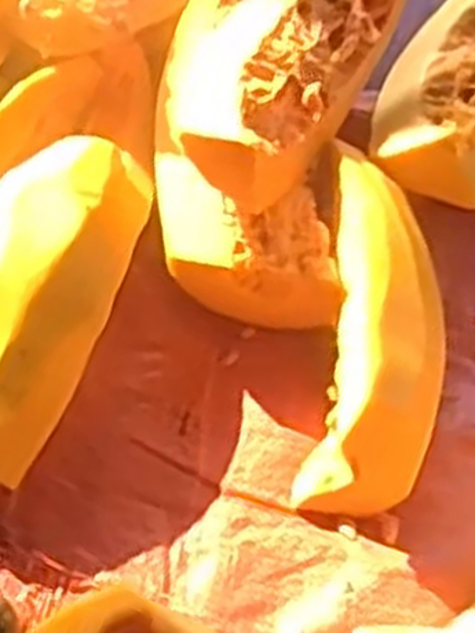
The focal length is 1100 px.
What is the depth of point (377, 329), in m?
0.439
